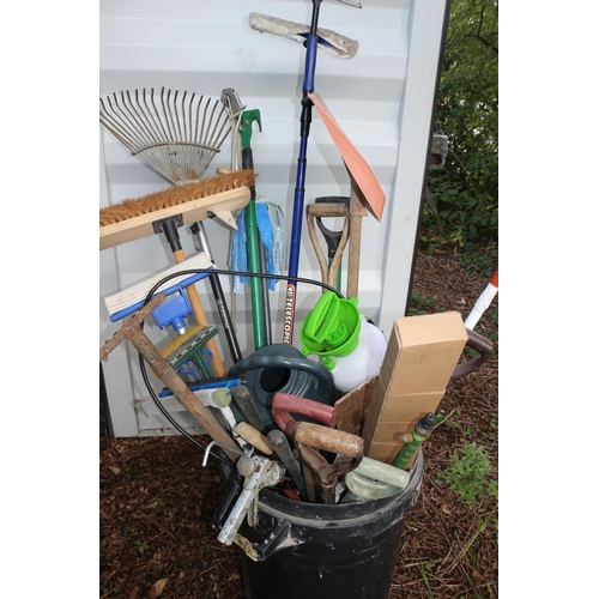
Input: Tell me how far it is between the cardboard box at (411, 379) and the white spray bottle at (343, 340). Round it.
Output: I'd say 35 centimetres.
Input: distance the point at (162, 44) and the green funnel at (331, 328)
Round it.
Output: It comes to 104 centimetres.
Input: i need the depth for the green funnel at (331, 328)
Round it.
Output: 207 centimetres or so.
Input: Where along the depth axis is the white spray bottle at (343, 340), counting from the camera? Round it.
Output: It's roughly 208 centimetres from the lens.
Input: How far from the camera would you say the cardboard box at (411, 379) is? Round it.
Output: Depth: 177 centimetres.
Input: For this image, determine the depth of the point at (417, 32). Round it.
Output: That's 234 centimetres.
Input: depth of the point at (162, 44)
Round it.
Output: I'd estimate 232 centimetres.
Input: Distance of the point at (400, 62) from the lens? Round it.
Output: It's about 238 centimetres away.
